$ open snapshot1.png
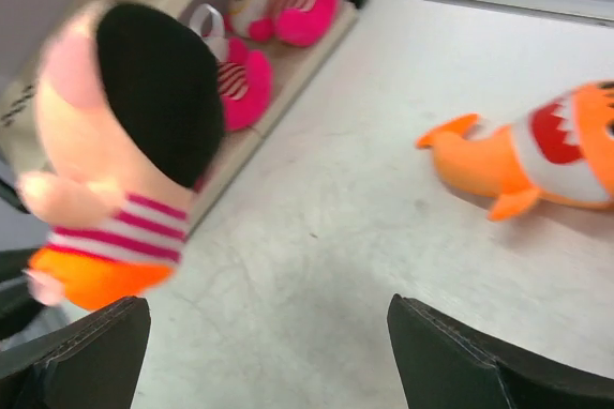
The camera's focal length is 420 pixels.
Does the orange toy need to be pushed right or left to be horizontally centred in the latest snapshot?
left

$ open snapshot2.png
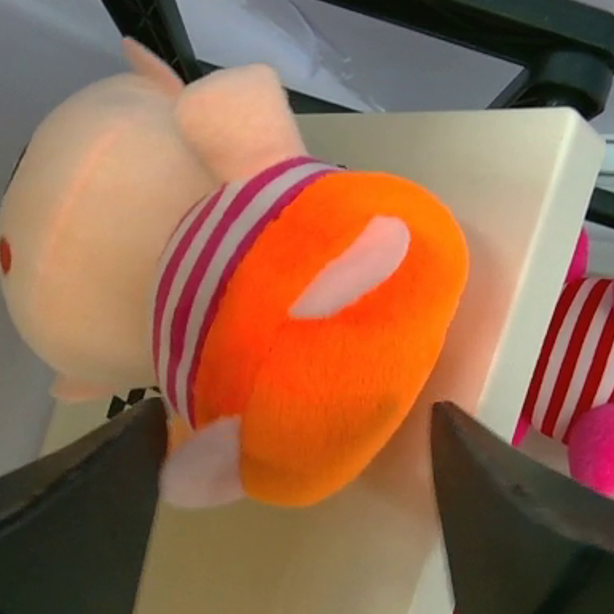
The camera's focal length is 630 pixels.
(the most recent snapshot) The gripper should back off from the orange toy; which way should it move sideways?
right

